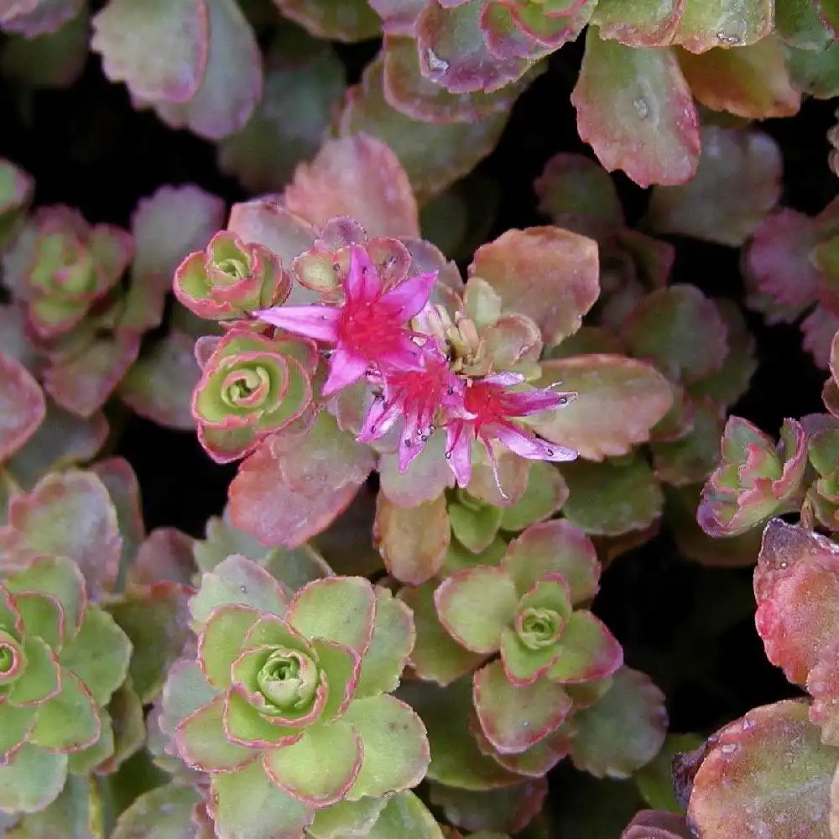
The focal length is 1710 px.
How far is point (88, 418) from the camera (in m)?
0.215
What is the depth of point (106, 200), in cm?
24.4
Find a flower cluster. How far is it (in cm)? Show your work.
Location: (417, 372)
Edges: (271, 307), (573, 458)
Span in pixels = √((573 − 271)² + (458 − 307)²) = 338 px
Actual span ≈ 3.2 cm
Depth = focal length × actual span / span in pixels = 1710 × 3.2 / 338 = 16.2 cm
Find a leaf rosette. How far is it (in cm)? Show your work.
Location: (251, 391)
Edges: (202, 445), (298, 341)
Span in pixels = √((298 − 202)² + (445 − 341)²) = 142 px
Actual span ≈ 1.4 cm
Depth = focal length × actual span / span in pixels = 1710 × 1.4 / 142 = 16.9 cm
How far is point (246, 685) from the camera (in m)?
0.163
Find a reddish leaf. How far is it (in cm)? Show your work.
Location: (637, 112)
Edges: (588, 29), (680, 182)
Span in pixels = √((680 − 588)² + (182 − 29)²) = 179 px
Actual span ≈ 1.9 cm
Depth = focal length × actual span / span in pixels = 1710 × 1.9 / 179 = 18.2 cm
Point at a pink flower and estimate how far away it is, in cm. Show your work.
Location: (361, 322)
Edges: (255, 315), (426, 302)
Span in pixels = √((426 − 255)² + (315 − 302)²) = 171 px
Actual span ≈ 1.6 cm
Depth = focal length × actual span / span in pixels = 1710 × 1.6 / 171 = 16.0 cm
